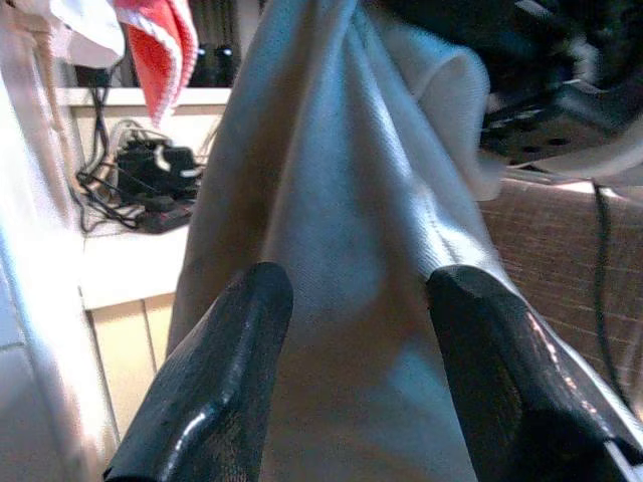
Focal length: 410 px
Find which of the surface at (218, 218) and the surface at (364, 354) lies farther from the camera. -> the surface at (218, 218)
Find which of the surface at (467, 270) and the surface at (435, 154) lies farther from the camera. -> the surface at (435, 154)
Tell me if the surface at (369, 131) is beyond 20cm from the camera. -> nope
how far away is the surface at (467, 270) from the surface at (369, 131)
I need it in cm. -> around 4.4cm
